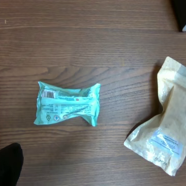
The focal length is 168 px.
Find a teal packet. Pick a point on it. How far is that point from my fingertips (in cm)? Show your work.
Where the fingertips would meet: pixel (107, 152), depth ≈ 9.5 cm
Teal packet: pixel (66, 103), depth ≈ 32.0 cm
Ahead = object depth − fingertip depth = 32.0 − 9.5 = 22.5 cm
Right of the fingertips ≈ -7.9 cm
Down from the fingertips ≈ -1.5 cm
Straight-line distance = √(ahead² + right² + down²) = √(22.5² + (-7.9)² + (-1.5)²) = 23.9 cm
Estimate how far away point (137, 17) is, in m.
0.391
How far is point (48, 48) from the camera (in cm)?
35.3
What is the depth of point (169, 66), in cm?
36.9
